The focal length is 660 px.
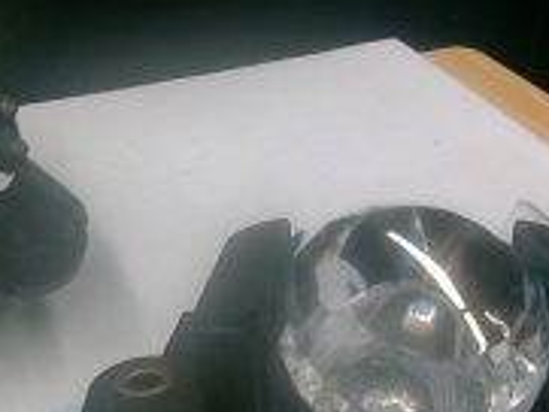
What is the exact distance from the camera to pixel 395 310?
0.274 ft

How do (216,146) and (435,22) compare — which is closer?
(216,146)

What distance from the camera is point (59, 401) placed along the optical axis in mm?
306

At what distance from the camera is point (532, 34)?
4.820 ft

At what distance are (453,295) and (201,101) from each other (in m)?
0.461

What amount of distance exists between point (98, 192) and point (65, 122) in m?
0.089

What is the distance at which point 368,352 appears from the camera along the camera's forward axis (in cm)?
8.3

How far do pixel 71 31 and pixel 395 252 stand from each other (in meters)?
0.982

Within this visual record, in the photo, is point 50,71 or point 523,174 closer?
point 523,174

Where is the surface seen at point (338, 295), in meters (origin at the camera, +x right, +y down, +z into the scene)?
(0.009, 0.012, 0.087)

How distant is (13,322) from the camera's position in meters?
0.343

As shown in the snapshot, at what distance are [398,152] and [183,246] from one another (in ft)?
0.599

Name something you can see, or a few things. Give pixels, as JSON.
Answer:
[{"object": "clear faceted knob", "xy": [414, 334]}]

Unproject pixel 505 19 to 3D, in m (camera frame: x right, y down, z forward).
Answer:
(0.529, -0.426, 1.491)

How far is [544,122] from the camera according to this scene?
0.563 meters

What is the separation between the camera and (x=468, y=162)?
0.479 meters

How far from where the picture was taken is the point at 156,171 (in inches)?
17.84

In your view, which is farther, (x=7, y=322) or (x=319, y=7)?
(x=319, y=7)
